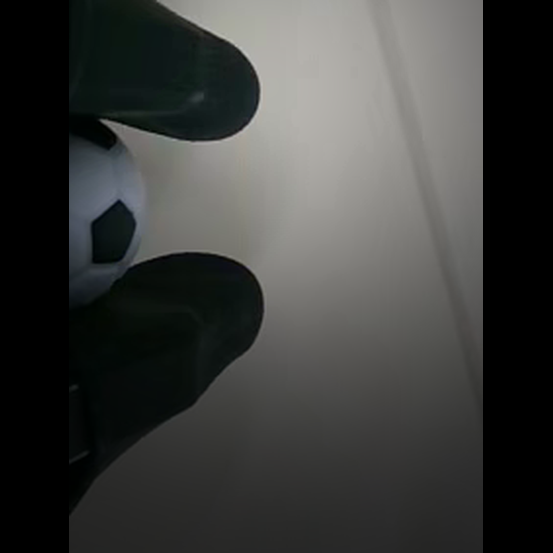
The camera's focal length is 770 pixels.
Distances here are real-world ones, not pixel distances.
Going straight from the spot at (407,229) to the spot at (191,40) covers 0.11 metres.
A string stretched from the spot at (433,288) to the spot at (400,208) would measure 0.02 metres.
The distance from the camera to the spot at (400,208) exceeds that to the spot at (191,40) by 0.10 metres.
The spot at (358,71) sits 0.16 metres from the camera.
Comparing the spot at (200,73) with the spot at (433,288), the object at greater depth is the spot at (433,288).
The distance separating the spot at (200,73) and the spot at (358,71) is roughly 0.09 metres.
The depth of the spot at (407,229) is 0.17 metres.
